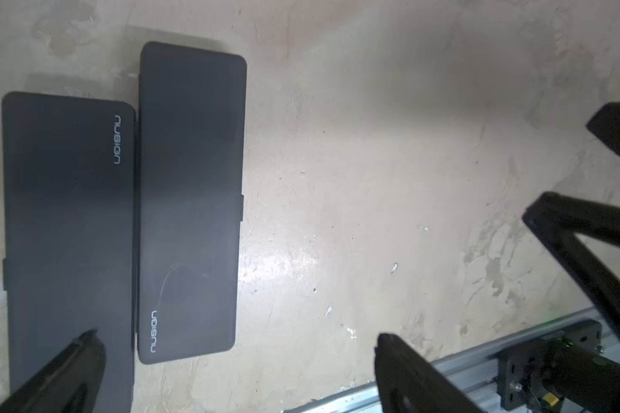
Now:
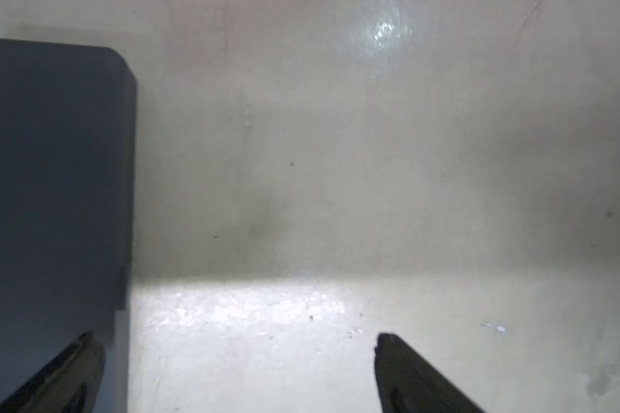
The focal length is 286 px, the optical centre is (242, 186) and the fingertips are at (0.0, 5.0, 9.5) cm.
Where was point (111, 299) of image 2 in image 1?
[237, 212]
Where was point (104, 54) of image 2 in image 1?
[238, 60]
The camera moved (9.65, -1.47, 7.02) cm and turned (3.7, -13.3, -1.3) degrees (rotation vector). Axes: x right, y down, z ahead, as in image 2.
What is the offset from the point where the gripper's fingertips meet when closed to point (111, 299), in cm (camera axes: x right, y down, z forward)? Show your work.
In image 1: (237, 212)
Lens distortion: small
With the camera's turn undone = (237, 212) rotated by (-3.7, 13.3, 1.3) degrees = (304, 232)
Disparity in x = 304 - 111 = 193 px
Pixels from centre = 304 - 242 = 62 px
Depth = (focal length * move right - pixels from centre * move ahead) / disparity = (286 * 9.65 - 62 * 7.02) / 193 = (2759.9 - 435.24) / 193 = 2324.66 / 193 = 12.0 cm
Right of the camera ≈ -5.5 cm
Down from the camera ≈ 4.5 cm
From the fingertips = (right, down, depth) - fingertips = (-5.5, 4.5, 12.0) - (0.0, 5.0, 9.5) = (-5.5, -0.5, 2.5) cm
Would the fingertips close on that exact spot? no
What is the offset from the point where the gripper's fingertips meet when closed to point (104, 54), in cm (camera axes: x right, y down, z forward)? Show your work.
In image 1: (238, 60)
Lens distortion: small
With the camera's turn undone = (238, 60) rotated by (-3.7, 13.3, 1.3) degrees = (307, 79)
Disparity in x = 307 - 104 = 203 px
Pixels from centre = 307 - 242 = 65 px
Depth = (focal length * move right - pixels from centre * move ahead) / disparity = (286 * 9.65 - 65 * 7.02) / 203 = (2759.9 - 456.3) / 203 = 2303.6 / 203 = 11.3 cm
Right of the camera ≈ -5.4 cm
Down from the camera ≈ -4.9 cm
From the fingertips = (right, down, depth) - fingertips = (-5.4, -4.9, 11.3) - (0.0, 5.0, 9.5) = (-5.4, -9.9, 1.8) cm
Would the fingertips close on that exact spot? no
